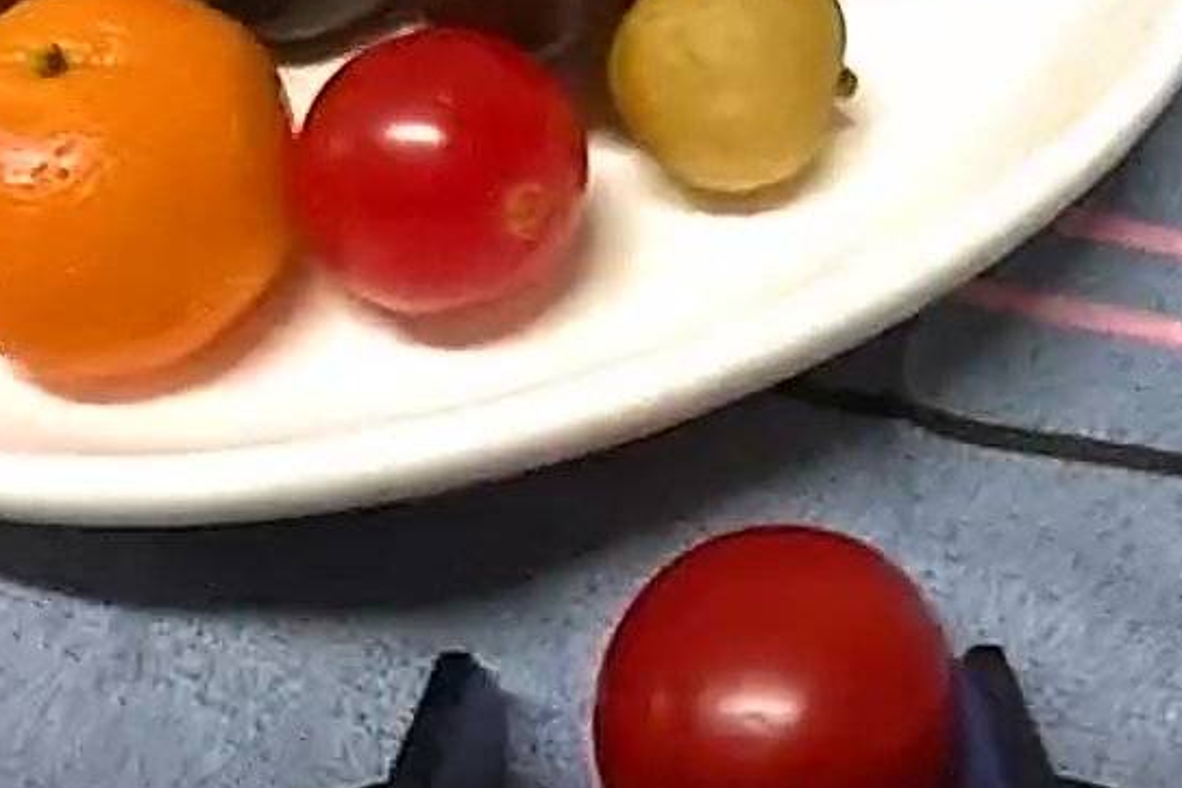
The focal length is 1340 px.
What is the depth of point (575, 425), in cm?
10.5
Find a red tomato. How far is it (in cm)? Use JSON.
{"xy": [773, 710], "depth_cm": 10.1}
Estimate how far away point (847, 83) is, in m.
0.153
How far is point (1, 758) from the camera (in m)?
0.118
